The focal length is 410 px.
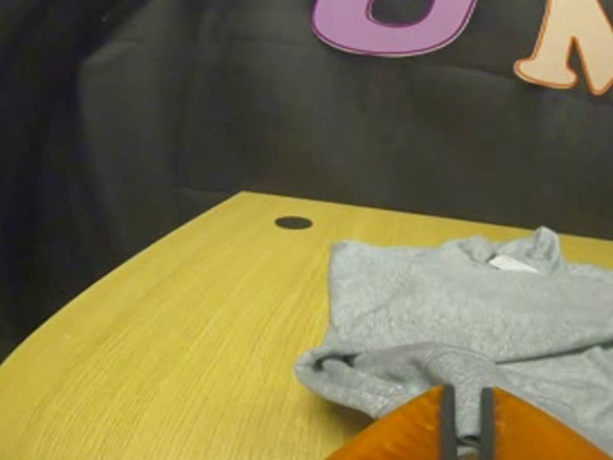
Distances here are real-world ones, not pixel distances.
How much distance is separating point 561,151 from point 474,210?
0.202 metres

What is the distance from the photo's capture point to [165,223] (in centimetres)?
77.9

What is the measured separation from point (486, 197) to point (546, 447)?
648mm

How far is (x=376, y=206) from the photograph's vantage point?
698 mm

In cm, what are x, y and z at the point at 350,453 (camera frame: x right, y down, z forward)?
(0.6, 6.9, 9.7)

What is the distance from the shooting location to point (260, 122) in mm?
675

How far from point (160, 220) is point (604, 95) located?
0.868m

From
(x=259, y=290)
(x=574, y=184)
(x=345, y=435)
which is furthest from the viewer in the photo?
(x=574, y=184)

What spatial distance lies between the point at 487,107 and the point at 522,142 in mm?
96

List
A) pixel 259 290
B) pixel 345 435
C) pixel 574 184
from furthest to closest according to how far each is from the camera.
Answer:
pixel 574 184
pixel 259 290
pixel 345 435

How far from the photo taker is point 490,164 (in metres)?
0.635

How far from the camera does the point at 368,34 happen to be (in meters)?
0.583

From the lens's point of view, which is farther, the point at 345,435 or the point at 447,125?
the point at 447,125

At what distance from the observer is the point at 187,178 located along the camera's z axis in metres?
0.738

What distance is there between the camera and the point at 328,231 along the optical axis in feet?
1.932

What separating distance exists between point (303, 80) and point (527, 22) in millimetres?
388

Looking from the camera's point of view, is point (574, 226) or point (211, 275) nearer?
point (211, 275)

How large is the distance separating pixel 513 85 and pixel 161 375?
663 millimetres

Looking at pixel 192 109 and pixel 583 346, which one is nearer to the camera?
pixel 583 346

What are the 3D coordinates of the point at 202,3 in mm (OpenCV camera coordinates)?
(-233, -432, 604)

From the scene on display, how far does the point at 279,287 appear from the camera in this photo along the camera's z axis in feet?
1.435

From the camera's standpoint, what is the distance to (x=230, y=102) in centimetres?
66.9

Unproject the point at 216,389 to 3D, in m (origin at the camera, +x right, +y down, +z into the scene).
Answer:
(-0.076, 0.126, 0.277)
